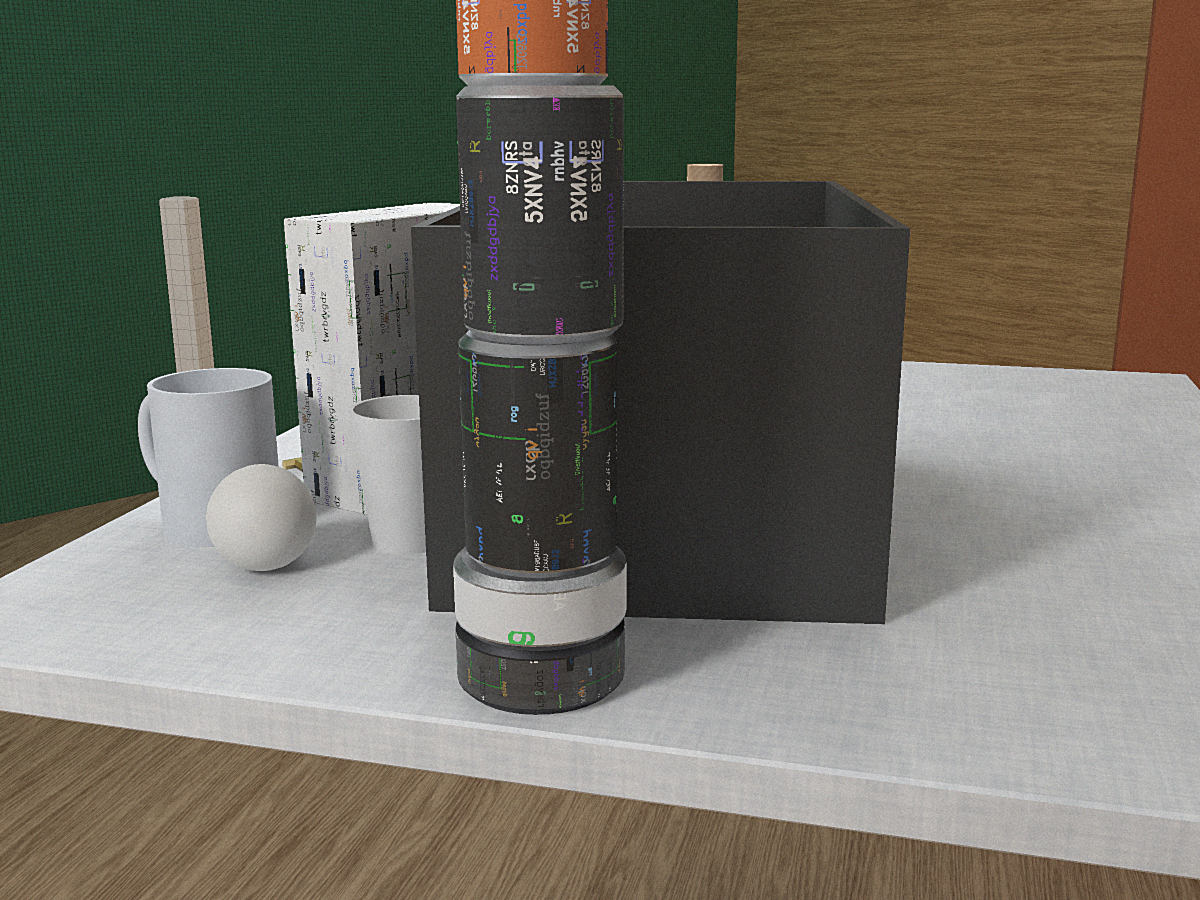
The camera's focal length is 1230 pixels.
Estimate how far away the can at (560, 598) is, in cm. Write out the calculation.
Real span: about 8.2 cm
Edge pixels: (455, 598), (625, 599)
Span in the image = sqrt((625 - 455)^2 + (599 - 598)^2) = 170 px
Distance = focal length * real span / span in the image = 1230 * 8.2 / 170 = 59.3 cm
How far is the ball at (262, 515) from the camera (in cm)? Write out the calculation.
Real span: about 6.4 cm
Edge pixels: (223, 556), (299, 479)
Span in the image = sqrt((299 - 223)^2 + (556 - 479)^2) = 108 px
Distance = focal length * real span / span in the image = 1230 * 6.4 / 108 = 72.9 cm
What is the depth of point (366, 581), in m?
0.755
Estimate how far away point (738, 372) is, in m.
0.657
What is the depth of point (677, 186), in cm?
99.7
